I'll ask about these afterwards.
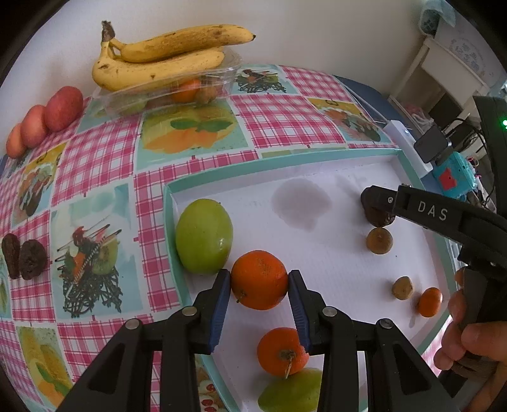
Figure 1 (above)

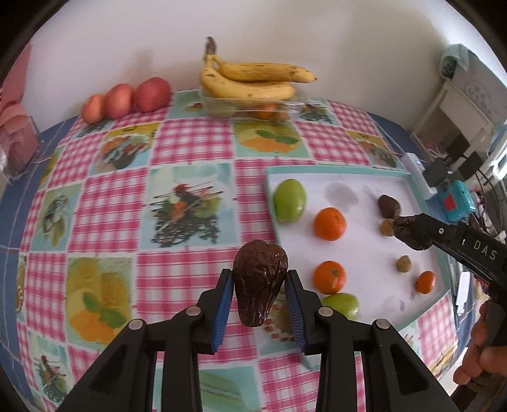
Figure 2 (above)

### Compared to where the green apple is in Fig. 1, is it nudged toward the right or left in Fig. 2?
right

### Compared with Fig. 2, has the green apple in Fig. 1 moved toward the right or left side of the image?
left

